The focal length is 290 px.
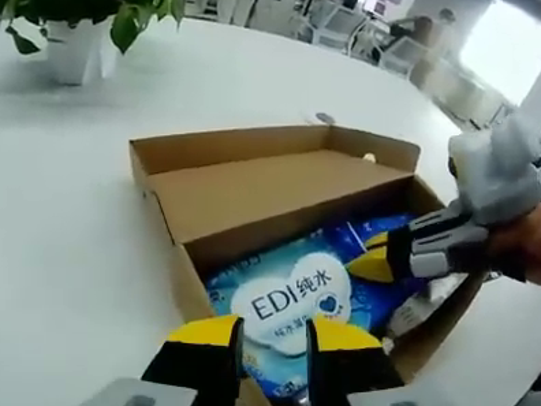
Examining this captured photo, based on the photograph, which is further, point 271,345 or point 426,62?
point 426,62

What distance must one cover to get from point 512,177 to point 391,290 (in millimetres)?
149

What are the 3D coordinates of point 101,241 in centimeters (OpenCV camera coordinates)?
(-16.4, 3.9, 24.4)

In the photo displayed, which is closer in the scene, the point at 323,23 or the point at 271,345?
the point at 271,345

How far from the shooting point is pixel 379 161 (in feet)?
1.248

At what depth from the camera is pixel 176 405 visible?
2.09 inches

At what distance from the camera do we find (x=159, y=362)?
0.070 m

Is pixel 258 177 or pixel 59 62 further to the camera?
pixel 59 62

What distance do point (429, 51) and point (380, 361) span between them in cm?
346.1

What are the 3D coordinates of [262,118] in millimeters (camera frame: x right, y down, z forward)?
(-13, -144, 476)

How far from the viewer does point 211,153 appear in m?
0.327

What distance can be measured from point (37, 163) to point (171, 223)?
0.775 feet

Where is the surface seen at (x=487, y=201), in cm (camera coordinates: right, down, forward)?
(16.1, 0.2, 17.0)

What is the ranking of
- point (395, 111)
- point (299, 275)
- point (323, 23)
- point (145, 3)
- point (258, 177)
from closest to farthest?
1. point (299, 275)
2. point (258, 177)
3. point (145, 3)
4. point (395, 111)
5. point (323, 23)

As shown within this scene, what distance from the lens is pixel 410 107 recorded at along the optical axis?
2.697ft

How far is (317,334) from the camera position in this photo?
0.295ft

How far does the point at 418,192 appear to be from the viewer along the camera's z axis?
32.3 cm

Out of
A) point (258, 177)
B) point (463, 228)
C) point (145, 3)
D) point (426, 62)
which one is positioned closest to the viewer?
point (463, 228)

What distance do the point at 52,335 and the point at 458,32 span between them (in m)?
5.781

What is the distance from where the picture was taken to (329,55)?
920mm

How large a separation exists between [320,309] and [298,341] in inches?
1.32

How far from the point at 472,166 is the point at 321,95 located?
506 mm

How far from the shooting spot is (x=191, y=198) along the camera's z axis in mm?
244
